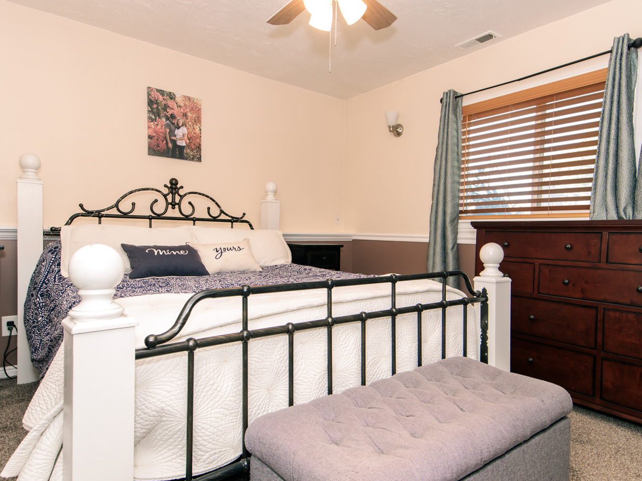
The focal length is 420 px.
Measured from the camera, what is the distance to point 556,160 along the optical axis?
287cm

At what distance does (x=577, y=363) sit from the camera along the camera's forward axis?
7.33 feet

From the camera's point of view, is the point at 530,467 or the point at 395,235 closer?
the point at 530,467

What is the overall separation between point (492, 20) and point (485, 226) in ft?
4.67

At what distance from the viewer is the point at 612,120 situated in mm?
2445

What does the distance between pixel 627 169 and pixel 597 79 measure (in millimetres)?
669

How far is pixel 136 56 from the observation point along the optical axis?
325cm

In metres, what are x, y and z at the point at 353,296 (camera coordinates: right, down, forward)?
(0.12, 0.21, 1.59)

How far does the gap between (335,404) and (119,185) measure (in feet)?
8.73

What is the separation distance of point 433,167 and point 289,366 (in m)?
2.74

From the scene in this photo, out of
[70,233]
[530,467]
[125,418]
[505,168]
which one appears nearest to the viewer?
[125,418]

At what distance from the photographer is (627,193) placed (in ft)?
7.72

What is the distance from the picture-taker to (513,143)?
315cm

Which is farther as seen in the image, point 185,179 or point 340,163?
point 340,163

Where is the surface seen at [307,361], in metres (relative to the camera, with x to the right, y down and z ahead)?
(-0.04, 0.41, 1.43)

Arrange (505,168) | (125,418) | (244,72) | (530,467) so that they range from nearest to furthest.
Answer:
(125,418)
(530,467)
(505,168)
(244,72)

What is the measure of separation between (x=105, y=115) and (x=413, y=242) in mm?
2677

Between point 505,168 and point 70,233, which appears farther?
point 505,168

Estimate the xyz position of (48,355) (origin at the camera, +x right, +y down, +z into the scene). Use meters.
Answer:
(-1.20, 0.51, 1.89)

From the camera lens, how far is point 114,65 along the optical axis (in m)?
3.16

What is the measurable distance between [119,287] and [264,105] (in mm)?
2478

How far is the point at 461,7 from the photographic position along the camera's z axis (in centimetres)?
271

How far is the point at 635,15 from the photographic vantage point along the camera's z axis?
248 centimetres
